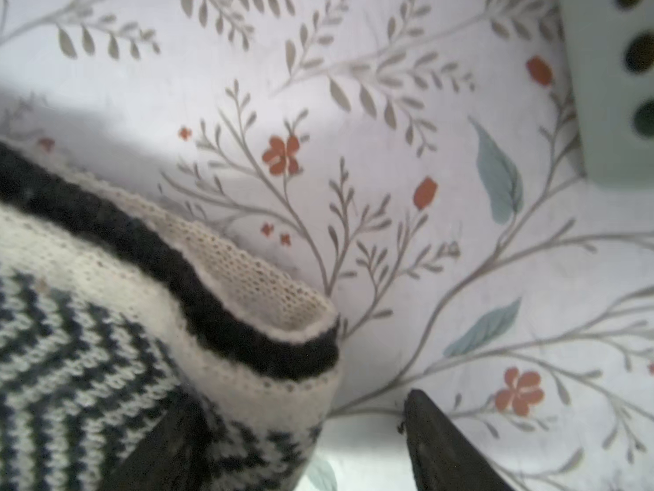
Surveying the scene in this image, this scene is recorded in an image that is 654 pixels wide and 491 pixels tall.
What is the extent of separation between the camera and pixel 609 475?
10.7 cm

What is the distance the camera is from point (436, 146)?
0.324 ft

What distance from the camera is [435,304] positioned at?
3.99 inches

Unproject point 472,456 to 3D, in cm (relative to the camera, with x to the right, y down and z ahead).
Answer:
(3.3, 4.5, 7.1)

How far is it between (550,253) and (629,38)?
0.182 ft

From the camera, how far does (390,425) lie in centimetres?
10.3

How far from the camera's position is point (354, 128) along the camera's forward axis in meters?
0.097

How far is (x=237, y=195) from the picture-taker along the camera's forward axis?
0.097 meters

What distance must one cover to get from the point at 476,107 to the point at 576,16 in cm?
3.2

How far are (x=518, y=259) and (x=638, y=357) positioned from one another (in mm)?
50

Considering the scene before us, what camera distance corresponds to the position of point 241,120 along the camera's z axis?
96 mm

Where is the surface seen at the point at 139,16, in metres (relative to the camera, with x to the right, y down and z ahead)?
(-0.062, -0.071, 0.092)

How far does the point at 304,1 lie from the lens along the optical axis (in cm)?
9.5

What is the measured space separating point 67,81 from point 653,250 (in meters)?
0.200

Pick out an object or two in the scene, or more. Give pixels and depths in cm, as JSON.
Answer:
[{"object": "basket", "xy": [602, 93], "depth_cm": 8.7}, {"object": "knit", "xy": [0, 324], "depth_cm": 8.7}]
